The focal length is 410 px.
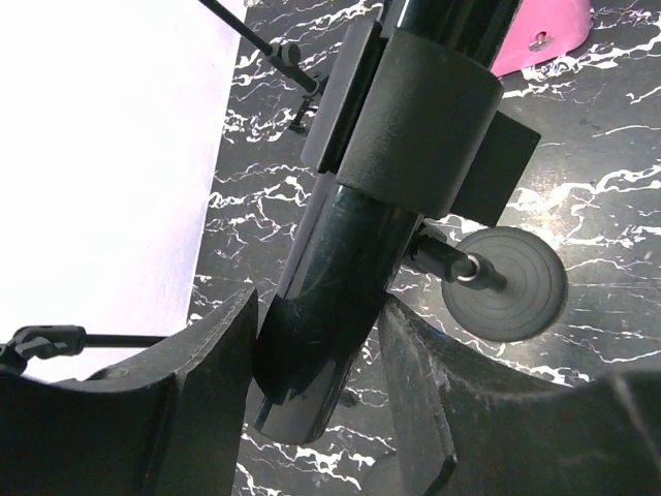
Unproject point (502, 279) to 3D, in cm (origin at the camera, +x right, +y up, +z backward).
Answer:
(16.8, -2.6, -37.7)

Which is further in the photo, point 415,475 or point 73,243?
point 73,243

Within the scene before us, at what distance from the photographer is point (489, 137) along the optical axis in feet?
0.409

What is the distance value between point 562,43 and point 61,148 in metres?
0.596

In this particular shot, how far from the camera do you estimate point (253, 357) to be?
0.432 feet

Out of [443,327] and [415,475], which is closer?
[415,475]

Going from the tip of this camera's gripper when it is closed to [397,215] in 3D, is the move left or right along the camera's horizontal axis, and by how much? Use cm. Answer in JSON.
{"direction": "right", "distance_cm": 2.2}

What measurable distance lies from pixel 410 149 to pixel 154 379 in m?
0.075

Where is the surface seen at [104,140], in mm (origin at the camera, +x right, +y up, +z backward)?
(-308, 157, -567)

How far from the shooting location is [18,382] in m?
0.035

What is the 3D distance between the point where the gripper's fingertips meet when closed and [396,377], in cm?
4.7

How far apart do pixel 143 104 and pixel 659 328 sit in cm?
67.6

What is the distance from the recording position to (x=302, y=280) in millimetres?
122

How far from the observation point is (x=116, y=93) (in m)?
0.578

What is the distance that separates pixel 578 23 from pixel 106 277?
63.6cm

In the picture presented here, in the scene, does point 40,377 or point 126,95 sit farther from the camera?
point 126,95

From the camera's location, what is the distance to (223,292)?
63.1 cm

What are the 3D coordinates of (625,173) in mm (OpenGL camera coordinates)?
(266, 69, -351)

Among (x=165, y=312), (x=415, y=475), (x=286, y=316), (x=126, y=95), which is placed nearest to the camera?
(x=415, y=475)

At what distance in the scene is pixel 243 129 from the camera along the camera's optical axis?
681 mm

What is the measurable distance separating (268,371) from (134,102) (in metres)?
0.597

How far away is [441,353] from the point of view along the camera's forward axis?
8.7 centimetres

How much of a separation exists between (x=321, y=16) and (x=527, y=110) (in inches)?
14.55

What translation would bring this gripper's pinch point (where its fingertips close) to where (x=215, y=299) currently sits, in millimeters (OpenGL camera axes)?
(-168, -57, -490)

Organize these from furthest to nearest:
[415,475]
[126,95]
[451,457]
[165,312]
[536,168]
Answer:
[165,312]
[126,95]
[536,168]
[415,475]
[451,457]

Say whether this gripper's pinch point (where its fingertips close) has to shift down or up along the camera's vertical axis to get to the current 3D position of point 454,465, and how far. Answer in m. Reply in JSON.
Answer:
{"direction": "down", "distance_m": 0.018}

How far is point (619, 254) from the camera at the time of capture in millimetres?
342
